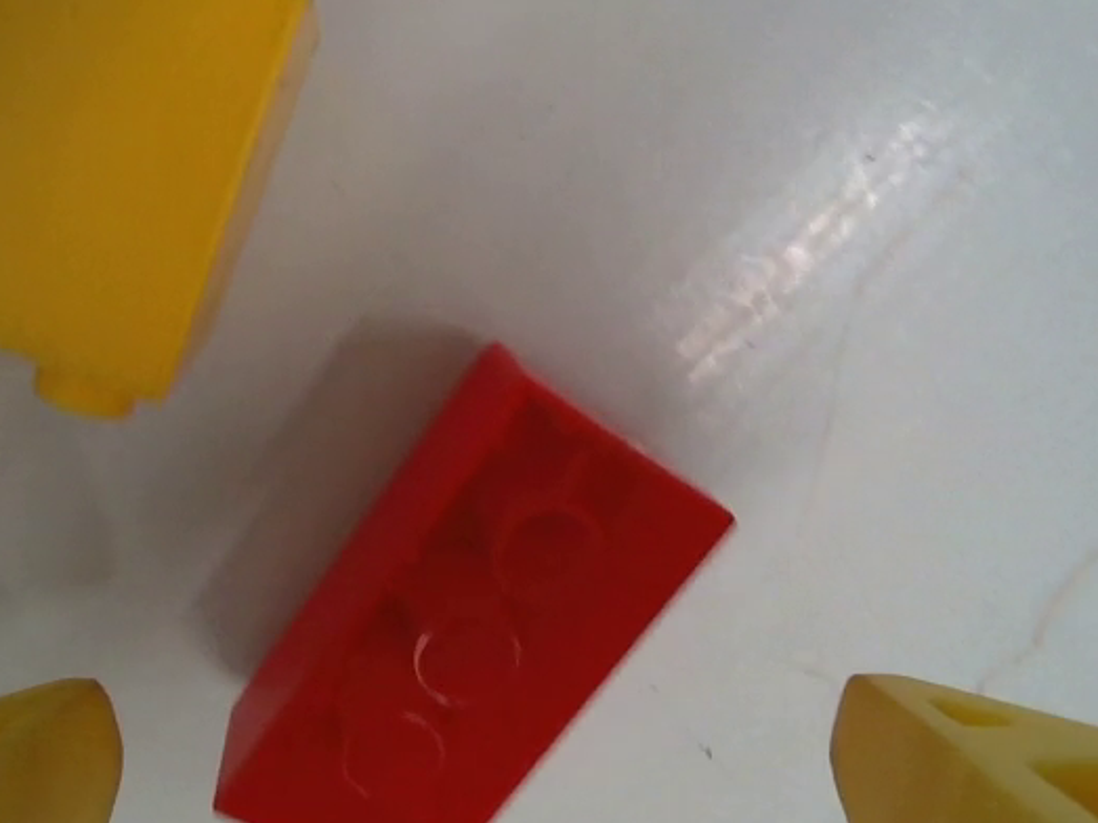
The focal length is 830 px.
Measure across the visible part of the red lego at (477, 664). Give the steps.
True size ≈ 3.6 cm
Endpoints: (337, 562), (564, 728)
Size in the image = sqrt((564 - 337)^2 + (728 - 562)^2) = 281 px
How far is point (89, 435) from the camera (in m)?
0.10
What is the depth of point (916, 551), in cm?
12.9
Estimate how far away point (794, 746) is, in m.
0.14
